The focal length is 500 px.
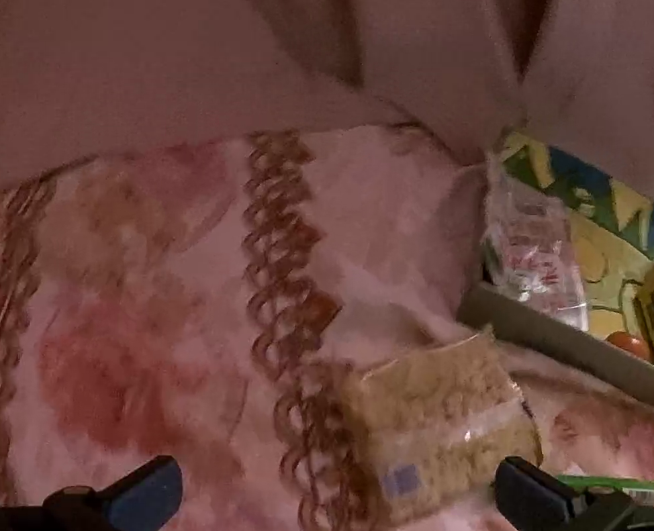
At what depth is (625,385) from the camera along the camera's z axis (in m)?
0.27

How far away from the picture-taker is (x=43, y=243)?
9.79 inches

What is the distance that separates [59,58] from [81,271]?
0.686 feet

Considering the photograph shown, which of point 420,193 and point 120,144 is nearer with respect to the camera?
point 120,144

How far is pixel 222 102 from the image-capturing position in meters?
0.37

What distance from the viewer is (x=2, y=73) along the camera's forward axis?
1.015ft

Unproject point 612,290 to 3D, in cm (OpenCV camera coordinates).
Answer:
(23.1, 1.3, 35.0)

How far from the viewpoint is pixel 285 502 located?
19.1cm

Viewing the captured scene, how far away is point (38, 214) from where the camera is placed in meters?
0.26

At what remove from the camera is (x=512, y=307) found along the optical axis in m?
0.27

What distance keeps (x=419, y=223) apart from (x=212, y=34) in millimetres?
249

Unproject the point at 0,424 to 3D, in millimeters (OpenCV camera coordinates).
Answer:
(-147, 64, 175)

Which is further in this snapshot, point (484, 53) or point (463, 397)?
point (484, 53)

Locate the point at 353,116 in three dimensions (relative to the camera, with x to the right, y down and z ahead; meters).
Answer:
(0.022, -0.131, 0.416)

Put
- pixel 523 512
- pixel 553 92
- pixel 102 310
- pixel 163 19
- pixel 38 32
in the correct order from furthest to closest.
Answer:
1. pixel 553 92
2. pixel 163 19
3. pixel 38 32
4. pixel 102 310
5. pixel 523 512

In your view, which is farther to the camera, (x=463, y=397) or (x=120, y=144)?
(x=120, y=144)

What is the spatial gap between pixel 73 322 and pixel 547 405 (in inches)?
10.61

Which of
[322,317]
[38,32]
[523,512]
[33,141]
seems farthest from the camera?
[38,32]

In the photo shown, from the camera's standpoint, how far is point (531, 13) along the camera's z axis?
1.511ft

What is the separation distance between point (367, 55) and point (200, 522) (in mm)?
410

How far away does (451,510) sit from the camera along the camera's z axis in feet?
0.69

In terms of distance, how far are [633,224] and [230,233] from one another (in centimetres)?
38.9

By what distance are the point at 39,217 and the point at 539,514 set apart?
289 mm
